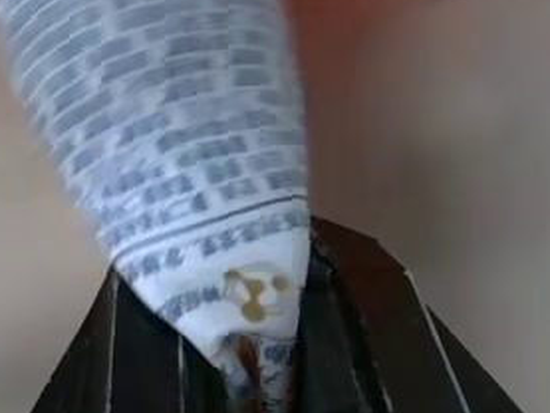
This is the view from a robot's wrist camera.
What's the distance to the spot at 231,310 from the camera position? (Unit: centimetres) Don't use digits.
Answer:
seven centimetres
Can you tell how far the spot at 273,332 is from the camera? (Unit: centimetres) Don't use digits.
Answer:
seven centimetres
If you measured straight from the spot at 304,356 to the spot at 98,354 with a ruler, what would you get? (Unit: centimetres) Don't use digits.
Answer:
two centimetres
